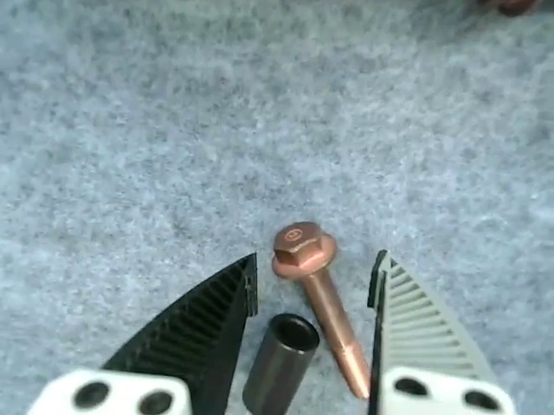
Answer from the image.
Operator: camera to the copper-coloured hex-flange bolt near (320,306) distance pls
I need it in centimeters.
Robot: Approximately 12.5 centimeters
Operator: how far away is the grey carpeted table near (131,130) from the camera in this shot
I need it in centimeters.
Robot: Approximately 11.0 centimeters
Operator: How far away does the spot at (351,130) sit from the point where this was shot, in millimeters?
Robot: Approximately 111 millimeters
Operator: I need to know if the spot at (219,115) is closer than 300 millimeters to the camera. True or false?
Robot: True
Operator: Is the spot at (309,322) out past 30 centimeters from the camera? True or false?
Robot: False
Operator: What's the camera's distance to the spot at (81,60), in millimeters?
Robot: Approximately 103 millimeters
